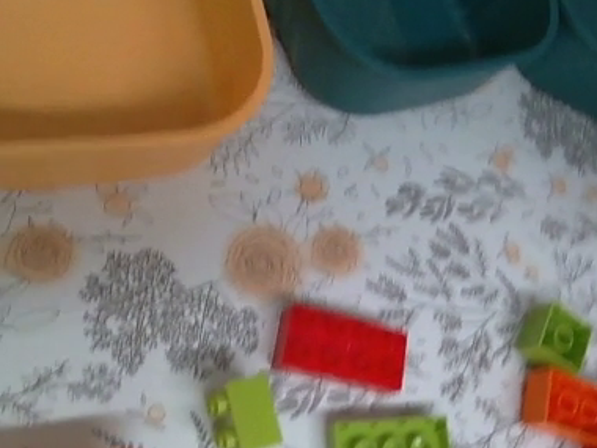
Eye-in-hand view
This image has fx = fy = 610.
### does the camera sit more than 570 mm from the surface at (x=217, y=134)
[1] No
[2] Yes
1

### Is the surface at (x=8, y=104) or is the surface at (x=454, y=146) the farther one from the camera?
[1] the surface at (x=8, y=104)
[2] the surface at (x=454, y=146)
2

### For the surface at (x=154, y=312) and the surface at (x=561, y=211), which is farther from the camera?
[1] the surface at (x=154, y=312)
[2] the surface at (x=561, y=211)
2

### The surface at (x=159, y=301) — depth?
[1] 294 mm
[2] 145 mm
1

### Check whether the distance from the camera to the surface at (x=74, y=203) exceeds 120 mm.
[1] Yes
[2] No
1

